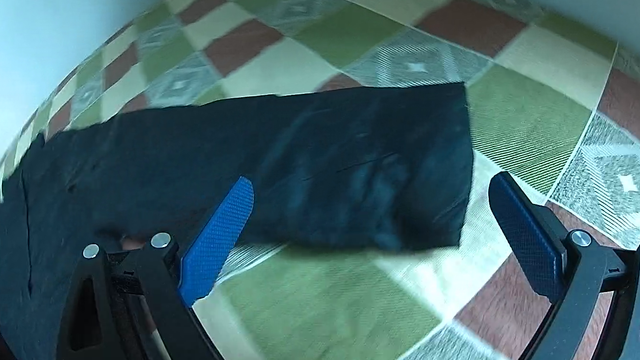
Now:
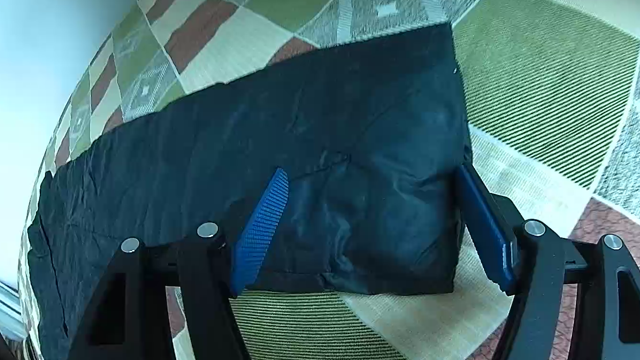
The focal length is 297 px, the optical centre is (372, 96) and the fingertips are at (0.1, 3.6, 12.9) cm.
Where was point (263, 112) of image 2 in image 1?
[327, 120]
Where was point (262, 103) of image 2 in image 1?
[325, 114]
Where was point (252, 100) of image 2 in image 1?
[316, 111]
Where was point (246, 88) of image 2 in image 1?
[307, 102]
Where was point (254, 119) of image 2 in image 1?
[318, 124]
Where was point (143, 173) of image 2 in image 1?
[187, 152]
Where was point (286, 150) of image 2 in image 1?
[343, 149]
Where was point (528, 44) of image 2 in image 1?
[514, 104]
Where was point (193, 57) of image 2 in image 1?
[238, 67]
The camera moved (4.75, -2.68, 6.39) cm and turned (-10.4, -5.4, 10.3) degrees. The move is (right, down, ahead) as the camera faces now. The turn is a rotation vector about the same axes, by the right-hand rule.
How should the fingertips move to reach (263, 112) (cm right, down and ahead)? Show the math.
Same point in image 1: (327, 120)
Lens distortion: small
Corrected for the turn = (327, 120) rotated by (10.4, 5.4, -10.3) degrees = (355, 71)
Parallax in x = 355 − 263 = 92 px
Pixels from centre = 355 − 372 = -17 px
Depth = (focal length × move right − pixels from centre × move ahead) ÷ parallax = (297 × 4.75 − (-17) × 6.39) ÷ 92 = (1410.75 − (-108.63)) ÷ 92 = 1519.38 ÷ 92 = 16.5 cm
Right of the camera ≈ -6.3 cm
Down from the camera ≈ 0.9 cm
From the fingertips = (right, down, depth) − fingertips = (-6.3, 0.9, 16.5) − (0.1, 3.6, 12.9) = (-6.4, -2.7, 3.6) cm
Between the fingers? no
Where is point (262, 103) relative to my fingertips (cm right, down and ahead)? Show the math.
Same point in image 1: (325, 114)
Lens distortion: small
Corrected for the turn = (325, 114) rotated by (10.4, 5.4, -10.3) degrees = (352, 66)
Parallax in x = 352 − 262 = 90 px
Pixels from centre = 352 − 372 = -20 px
Depth = (focal length × move right − pixels from centre × move ahead) ÷ parallax = (297 × 4.75 − (-20) × 6.39) ÷ 90 = (1410.75 − (-127.8)) ÷ 90 = 1538.55 ÷ 90 = 17.1 cm
Right of the camera ≈ -6.6 cm
Down from the camera ≈ 0.4 cm
From the fingertips = (right, down, depth) − fingertips = (-6.6, 0.4, 17.1) − (0.1, 3.6, 12.9) = (-6.7, -3.2, 4.2) cm
Between the fingers? no
